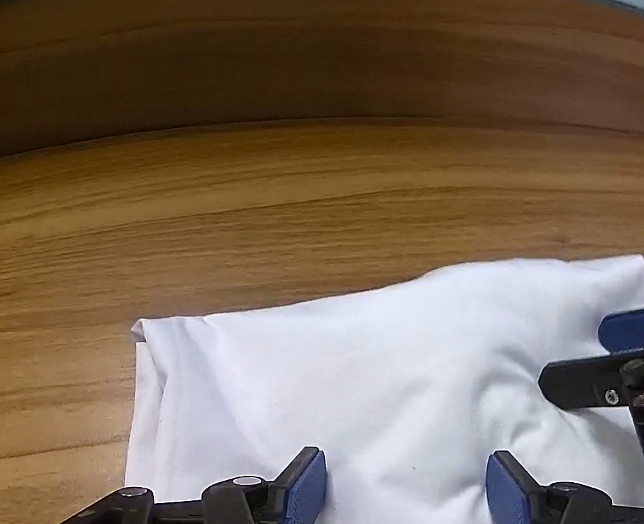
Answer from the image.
<question>How distant is the desk at pixel [343, 186] from the point at [295, 48], in cm? Round it.</question>
<answer>11 cm</answer>
<question>Under 80 cm from the camera, the point at [56, 176]? Reply YES or NO.</question>
<answer>YES</answer>
<question>Check which of the point at [599, 149] and the desk at pixel [343, 186] is farther from the camera.</question>
<answer>The point at [599, 149]</answer>
<question>The point at [124, 466] or the point at [295, 48], farther from camera?</question>
<answer>The point at [295, 48]</answer>
<question>Is distance camera to the point at [117, 234] smaller than 10 cm? Reply YES or NO.</question>
<answer>NO</answer>
<question>What's the depth of the point at [84, 87] in this frame, in cm? Round it.</question>
<answer>37 cm</answer>
